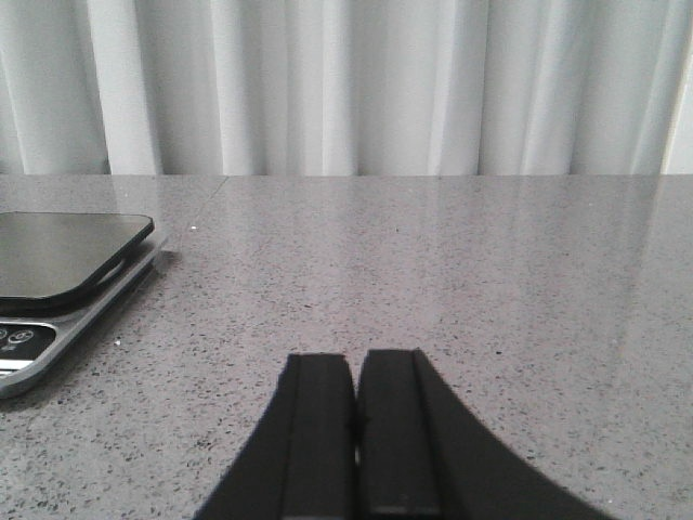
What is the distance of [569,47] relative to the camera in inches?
25.35

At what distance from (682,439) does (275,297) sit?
0.792ft

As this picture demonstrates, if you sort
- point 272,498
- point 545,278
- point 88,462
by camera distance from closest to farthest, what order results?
point 272,498, point 88,462, point 545,278

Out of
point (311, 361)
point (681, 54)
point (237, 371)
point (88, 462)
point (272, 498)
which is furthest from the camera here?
point (681, 54)

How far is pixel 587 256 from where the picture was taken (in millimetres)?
437

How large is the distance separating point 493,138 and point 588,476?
54.5cm

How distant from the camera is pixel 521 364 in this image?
0.965 feet

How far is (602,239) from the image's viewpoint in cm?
47.3

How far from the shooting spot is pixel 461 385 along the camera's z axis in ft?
0.91

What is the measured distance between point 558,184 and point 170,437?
0.55 m

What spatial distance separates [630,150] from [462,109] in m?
0.23

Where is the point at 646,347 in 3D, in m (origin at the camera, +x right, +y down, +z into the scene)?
(0.176, 0.058, 0.312)

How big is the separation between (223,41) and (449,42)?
0.27m

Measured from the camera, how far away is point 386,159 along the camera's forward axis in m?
0.71

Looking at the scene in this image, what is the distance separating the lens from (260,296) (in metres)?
0.37

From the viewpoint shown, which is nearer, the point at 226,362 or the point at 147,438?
the point at 147,438

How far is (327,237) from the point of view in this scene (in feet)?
1.56

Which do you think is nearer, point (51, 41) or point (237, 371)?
point (237, 371)

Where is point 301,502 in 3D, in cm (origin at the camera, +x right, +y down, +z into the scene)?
(-0.5, 3.1, 6.5)

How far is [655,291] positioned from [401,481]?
37.3cm

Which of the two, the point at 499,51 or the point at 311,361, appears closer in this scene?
the point at 311,361

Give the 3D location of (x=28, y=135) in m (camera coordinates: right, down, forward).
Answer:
(-0.397, -0.141, 0.680)

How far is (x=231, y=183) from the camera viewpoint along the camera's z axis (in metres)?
0.65
